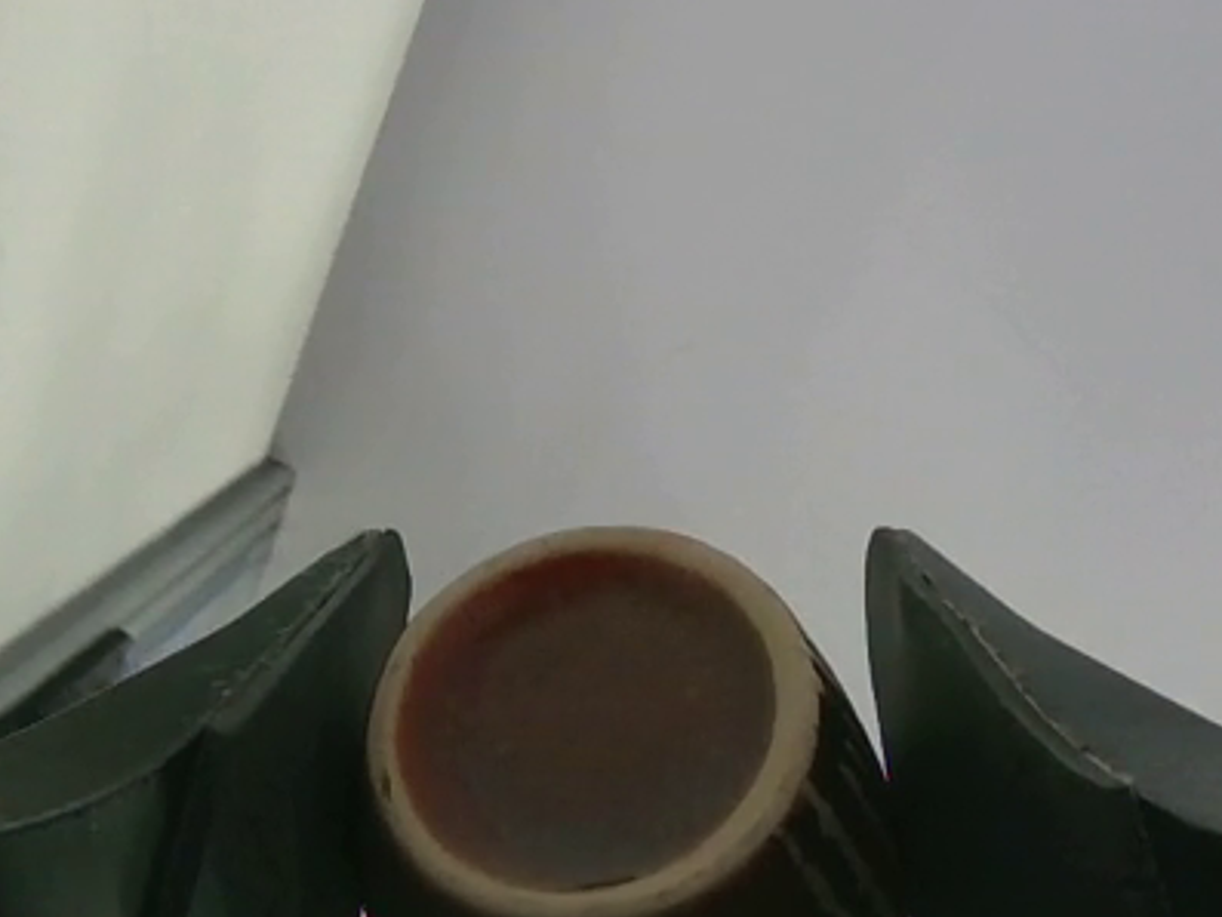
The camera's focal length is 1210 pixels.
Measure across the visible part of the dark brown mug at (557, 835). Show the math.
True size ≈ 4.9 cm
Edge pixels: (373, 835), (888, 835)
Apparent size = 888 − 373 = 515 px
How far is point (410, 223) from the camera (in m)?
0.77
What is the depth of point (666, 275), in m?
0.75
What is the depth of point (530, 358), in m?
0.78
